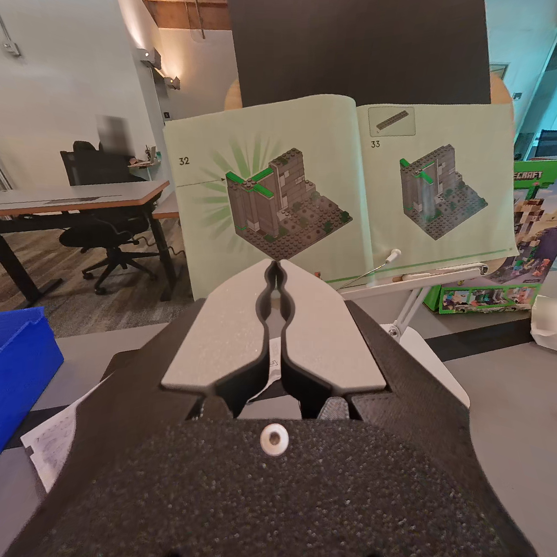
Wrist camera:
How far from the camera would you say the point at column 289, row 89 is?
About 221 millimeters from the camera.

How far does the point at column 417, row 294 lie from the point of view of this shot?
338 millimeters, roughly.

distance camera the point at column 58, row 402
Close to 330 millimeters.

Of the point at column 67, row 265 and the point at column 524, row 142, which one is farther from the camera?
The farther one is the point at column 524, row 142.

Q: distance between the point at column 417, row 294 and the point at column 113, row 493?
I'd say 376 millimeters.

For my depth test, please say which of the point at column 113, row 493 and the point at column 42, row 489 is the farther object.
The point at column 42, row 489, by depth.

